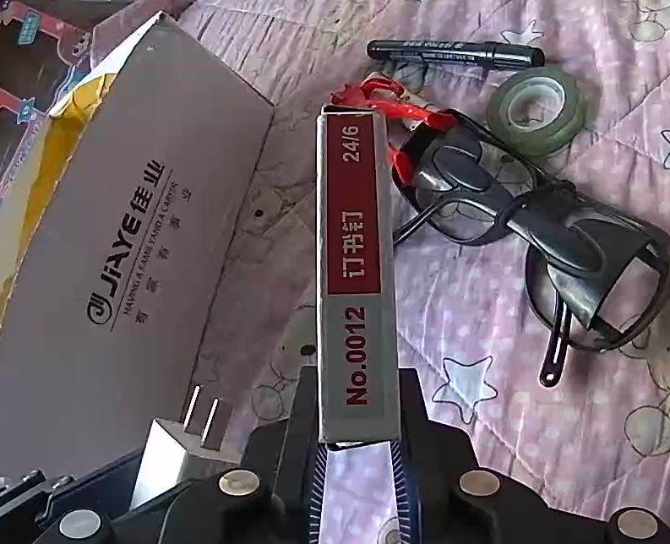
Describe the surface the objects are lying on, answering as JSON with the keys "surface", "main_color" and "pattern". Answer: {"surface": "quilted fabric", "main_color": "pink", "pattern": "stars, dots and cartoon figures"}
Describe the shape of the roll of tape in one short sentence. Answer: The roll of tape is ring-shaped, with a round hole in the middle.
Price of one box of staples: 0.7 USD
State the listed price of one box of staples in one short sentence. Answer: One box of staples is listed at 0.7 USD.
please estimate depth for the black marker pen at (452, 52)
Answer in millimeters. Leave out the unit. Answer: 269
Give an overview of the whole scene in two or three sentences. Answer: A black gripper holds a narrow red and grey box up in the middle of the view. Behind it, a marker pen, a roll of tape and a tangle of black and red items lie on patterned fabric. On the left are a large pale box with JIAYE printed on it and a white plug adapter with two metal prongs.
